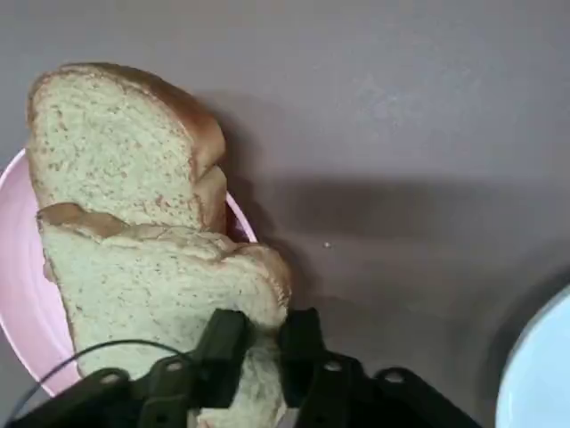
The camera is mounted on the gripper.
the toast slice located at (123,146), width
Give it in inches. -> 2.7
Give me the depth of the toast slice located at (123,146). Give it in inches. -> 6.1
